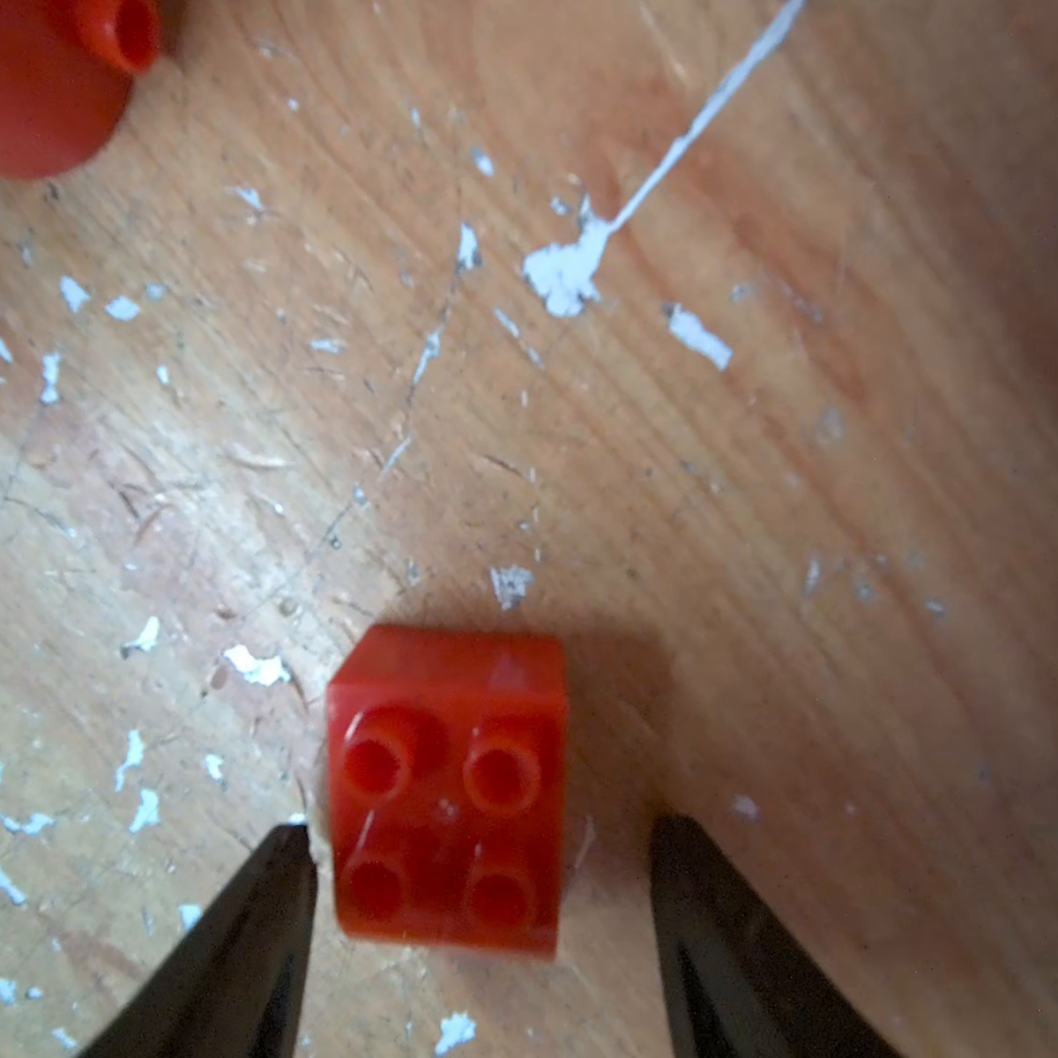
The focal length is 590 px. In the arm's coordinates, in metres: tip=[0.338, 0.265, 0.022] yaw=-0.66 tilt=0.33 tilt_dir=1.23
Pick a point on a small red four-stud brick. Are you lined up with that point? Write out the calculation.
Small red four-stud brick: pixel (449, 787)
Where the gripper would land: (490, 822)
Offset right in the image ≈ -0.003 m
Offset up in the image ≈ 0.020 m
Image right, in the arm's axes = (cos(yaw), sin(yaw)) = (cos(-0.66), sin(-0.66)) = (0.790, -0.613)
Image up, in the arm's axes = (-sin(yaw), cos(yaw)) = (0.613, 0.790)
Move = offset right * image right + offset up * image up = -0.003 * (0.790, -0.613) + 0.020 * (0.613, 0.790) = (0.010, 0.018) m
Goal = tip + move = (0.338, 0.265) + (0.010, 0.018) = (0.348, 0.283) m
Length of the move = sqrt(0.010^2 + 0.018^2) = 0.021 m
Lined up (within 0.02 m)? 0.021 >= 0.02, so no
